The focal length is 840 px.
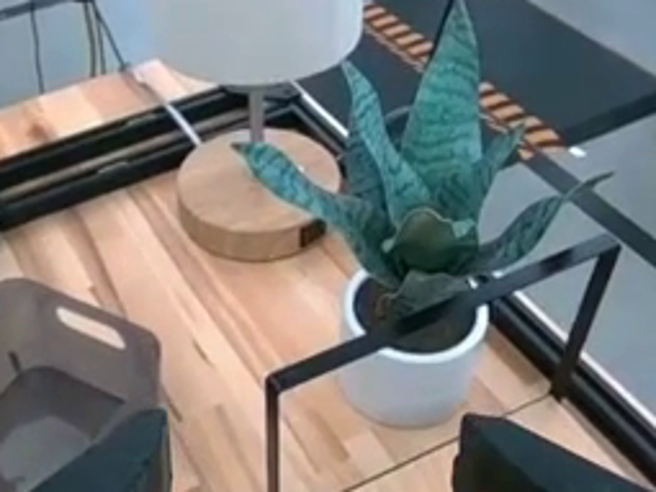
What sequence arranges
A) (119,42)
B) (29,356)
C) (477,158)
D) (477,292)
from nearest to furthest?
1. (477,292)
2. (477,158)
3. (29,356)
4. (119,42)

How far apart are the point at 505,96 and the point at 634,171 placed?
0.437 m

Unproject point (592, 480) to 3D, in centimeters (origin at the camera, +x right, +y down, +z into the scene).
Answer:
(2.6, 2.4, 8.6)

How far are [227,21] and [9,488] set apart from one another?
0.339 meters

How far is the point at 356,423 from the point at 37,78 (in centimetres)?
215.8

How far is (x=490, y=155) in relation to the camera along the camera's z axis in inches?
18.50

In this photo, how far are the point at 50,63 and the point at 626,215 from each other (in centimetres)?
168.9

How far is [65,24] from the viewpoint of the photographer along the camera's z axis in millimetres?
2706

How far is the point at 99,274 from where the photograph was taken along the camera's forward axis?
67.8cm

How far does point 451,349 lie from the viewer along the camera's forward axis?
54.7cm

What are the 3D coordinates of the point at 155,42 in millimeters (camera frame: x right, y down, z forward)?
(-124, -143, 593)

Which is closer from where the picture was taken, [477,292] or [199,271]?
[477,292]

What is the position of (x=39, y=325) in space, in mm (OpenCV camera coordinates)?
(-203, 56, 568)

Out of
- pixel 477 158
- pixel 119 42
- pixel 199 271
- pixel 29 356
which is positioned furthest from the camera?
pixel 119 42

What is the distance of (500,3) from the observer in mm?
2867

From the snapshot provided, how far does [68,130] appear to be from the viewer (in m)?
0.812

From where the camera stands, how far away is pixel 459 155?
0.524 m

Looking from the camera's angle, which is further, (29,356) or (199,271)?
(199,271)

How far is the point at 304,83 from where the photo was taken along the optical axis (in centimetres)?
87.8

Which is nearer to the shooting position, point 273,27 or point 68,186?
point 273,27

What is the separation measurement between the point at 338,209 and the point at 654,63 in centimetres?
235.1

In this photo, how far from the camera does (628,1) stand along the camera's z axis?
287.5 centimetres

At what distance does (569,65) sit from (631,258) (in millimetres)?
828
